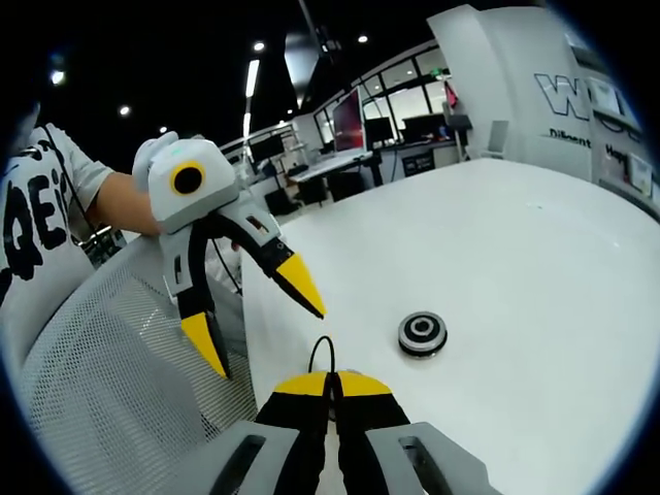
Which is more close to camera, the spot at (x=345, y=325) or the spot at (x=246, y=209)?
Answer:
the spot at (x=246, y=209)
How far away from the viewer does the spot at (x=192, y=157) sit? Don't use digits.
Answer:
twelve centimetres
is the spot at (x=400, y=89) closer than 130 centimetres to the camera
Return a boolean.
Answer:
false
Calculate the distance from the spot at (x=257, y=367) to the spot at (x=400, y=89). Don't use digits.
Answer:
three hundred seventy-four centimetres
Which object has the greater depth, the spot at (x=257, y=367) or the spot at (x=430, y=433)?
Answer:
the spot at (x=257, y=367)
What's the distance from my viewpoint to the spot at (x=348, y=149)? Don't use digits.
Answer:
seventy-two centimetres
